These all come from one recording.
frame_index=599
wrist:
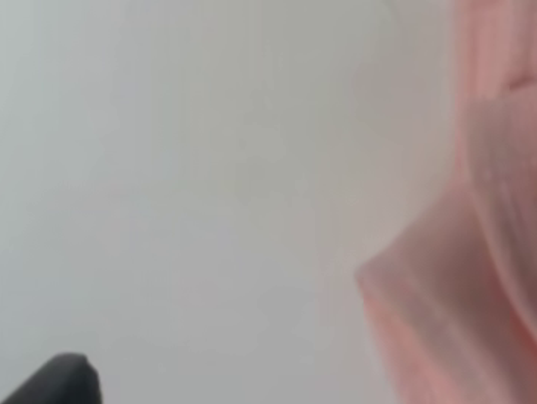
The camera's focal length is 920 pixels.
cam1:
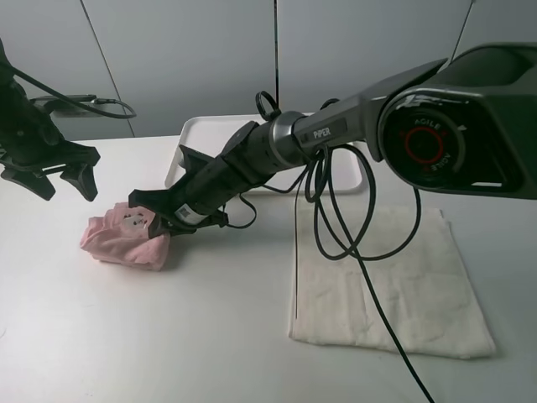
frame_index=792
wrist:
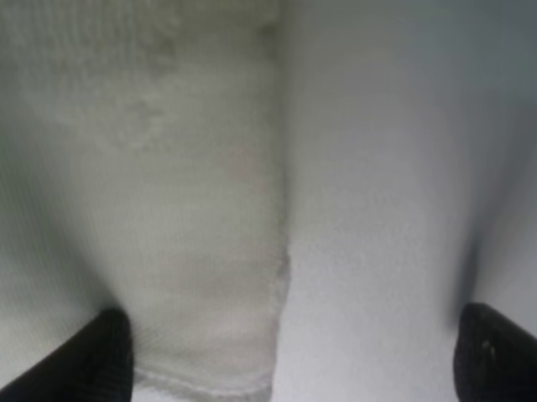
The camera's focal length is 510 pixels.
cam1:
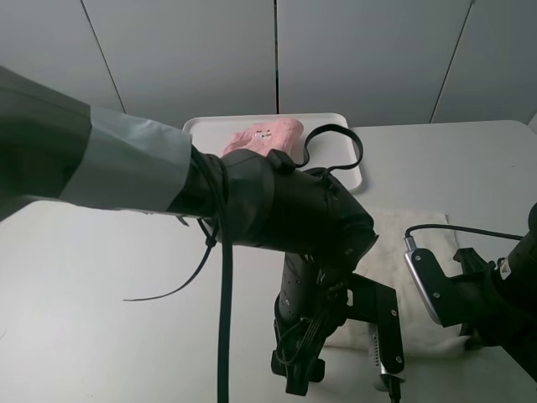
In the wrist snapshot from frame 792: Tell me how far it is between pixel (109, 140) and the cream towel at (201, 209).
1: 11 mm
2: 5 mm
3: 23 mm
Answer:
3
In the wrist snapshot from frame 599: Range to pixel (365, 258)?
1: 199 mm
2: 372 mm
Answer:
1
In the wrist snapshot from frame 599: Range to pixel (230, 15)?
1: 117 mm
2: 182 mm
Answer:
2
